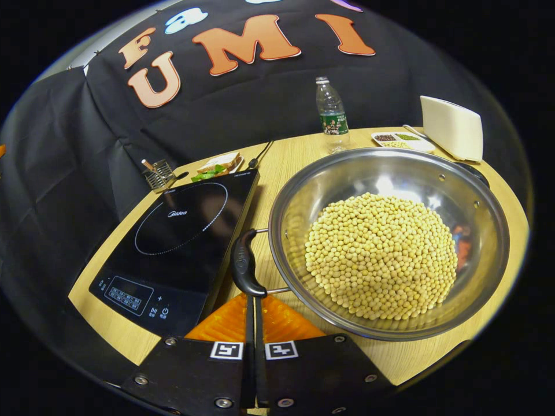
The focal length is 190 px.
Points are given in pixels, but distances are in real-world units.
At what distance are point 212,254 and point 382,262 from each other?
190 millimetres

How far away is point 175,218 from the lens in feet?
0.906

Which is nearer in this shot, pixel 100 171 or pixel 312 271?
pixel 312 271

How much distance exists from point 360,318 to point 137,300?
0.804 ft

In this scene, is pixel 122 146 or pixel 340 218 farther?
pixel 122 146

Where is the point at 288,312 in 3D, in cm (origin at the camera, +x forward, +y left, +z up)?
(10.2, -1.0, -7.5)

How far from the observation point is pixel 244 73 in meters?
0.513

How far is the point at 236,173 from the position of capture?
14.07 inches

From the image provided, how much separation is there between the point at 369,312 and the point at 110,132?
1248 millimetres

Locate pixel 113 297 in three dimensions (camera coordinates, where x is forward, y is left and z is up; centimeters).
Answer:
(14.9, 22.2, -14.3)

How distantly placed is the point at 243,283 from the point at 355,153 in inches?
9.62

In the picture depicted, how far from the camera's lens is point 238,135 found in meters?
0.701

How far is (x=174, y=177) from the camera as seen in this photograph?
1.881 feet

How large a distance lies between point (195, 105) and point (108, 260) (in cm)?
71.6

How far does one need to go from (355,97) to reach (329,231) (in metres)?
0.639

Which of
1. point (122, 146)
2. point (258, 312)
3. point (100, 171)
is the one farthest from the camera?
point (122, 146)

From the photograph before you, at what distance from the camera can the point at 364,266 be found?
0.177 m

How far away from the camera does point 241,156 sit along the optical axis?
1.791 feet

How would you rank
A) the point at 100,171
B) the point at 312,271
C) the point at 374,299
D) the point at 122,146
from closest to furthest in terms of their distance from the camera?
the point at 374,299 < the point at 312,271 < the point at 100,171 < the point at 122,146

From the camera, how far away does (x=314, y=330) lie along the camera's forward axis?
81mm

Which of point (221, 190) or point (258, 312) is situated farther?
point (221, 190)

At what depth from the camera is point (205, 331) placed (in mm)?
75

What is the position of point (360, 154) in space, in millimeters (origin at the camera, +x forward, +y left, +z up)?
(249, -126, 90)
